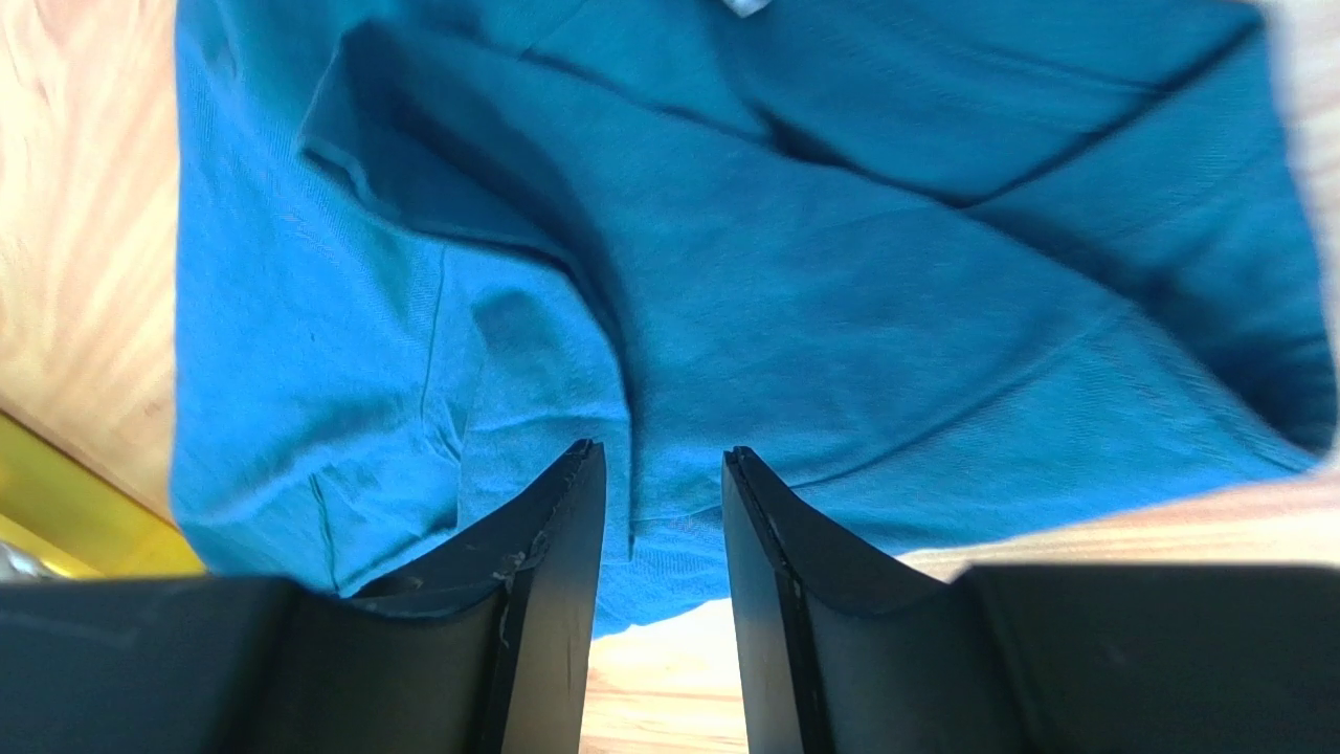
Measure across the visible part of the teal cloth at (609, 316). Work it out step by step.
Real size ≈ 34.6 cm
Opposite edges: (178, 316), (1322, 316)
Apparent size = 1322 - 178 = 1144 px
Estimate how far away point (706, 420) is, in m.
0.19
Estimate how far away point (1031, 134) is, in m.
0.13
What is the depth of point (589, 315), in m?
0.18
